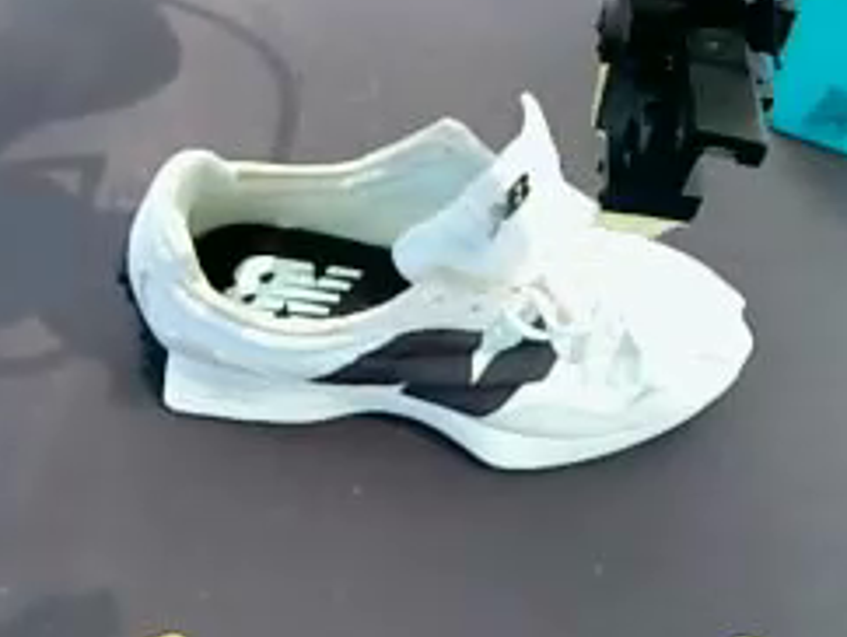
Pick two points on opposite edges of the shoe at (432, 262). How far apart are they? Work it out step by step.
Physical size ≈ 13.7 cm
Edges: (413, 138), (460, 446)
Size in pixels = √((460 − 413)² + (446 − 138)²) = 312 px
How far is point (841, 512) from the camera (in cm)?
37.7
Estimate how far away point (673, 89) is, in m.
0.14
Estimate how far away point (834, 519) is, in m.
0.38
